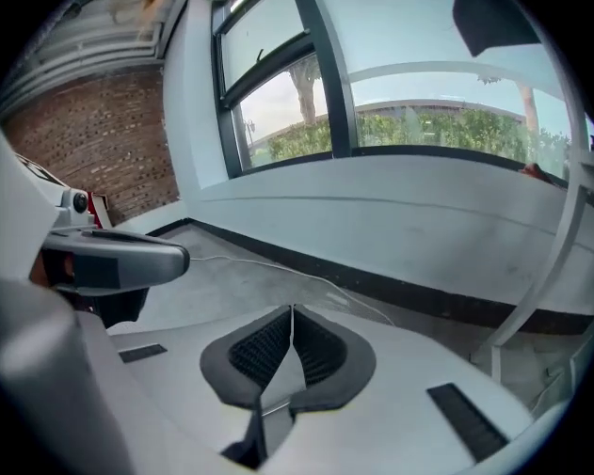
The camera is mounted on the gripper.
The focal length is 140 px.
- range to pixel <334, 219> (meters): 0.36
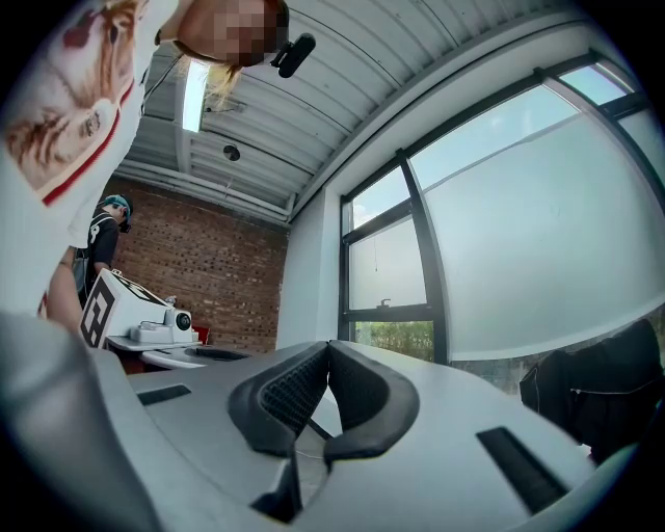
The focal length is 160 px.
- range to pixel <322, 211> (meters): 1.72
